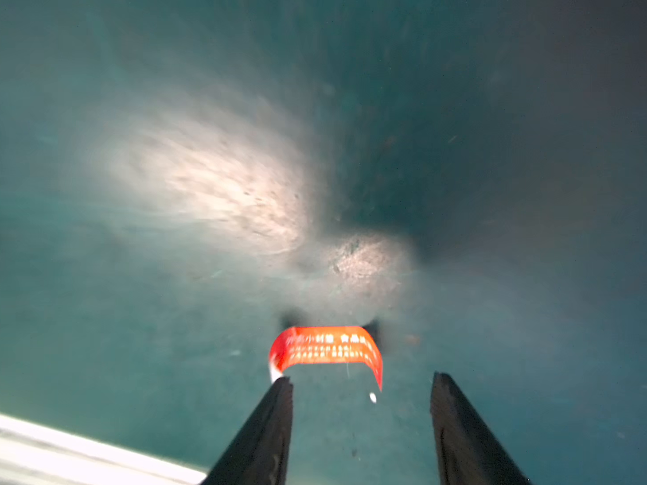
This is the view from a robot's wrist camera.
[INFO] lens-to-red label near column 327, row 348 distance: 145 mm
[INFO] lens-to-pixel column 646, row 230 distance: 107 mm
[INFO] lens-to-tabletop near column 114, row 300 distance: 144 mm
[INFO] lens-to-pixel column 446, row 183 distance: 107 mm
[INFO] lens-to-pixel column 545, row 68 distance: 88 mm
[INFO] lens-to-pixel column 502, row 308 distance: 128 mm
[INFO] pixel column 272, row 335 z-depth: 145 mm
